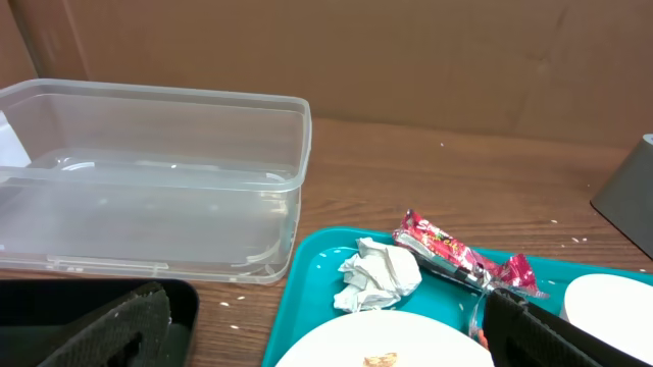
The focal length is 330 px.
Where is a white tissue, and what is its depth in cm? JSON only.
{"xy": [382, 269], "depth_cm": 27.8}
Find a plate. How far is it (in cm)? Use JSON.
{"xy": [359, 335], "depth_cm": 24.5}
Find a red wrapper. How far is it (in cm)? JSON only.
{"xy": [513, 273], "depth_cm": 27.3}
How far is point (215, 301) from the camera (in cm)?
27.4
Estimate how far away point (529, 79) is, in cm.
56.3
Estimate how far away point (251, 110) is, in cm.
38.5
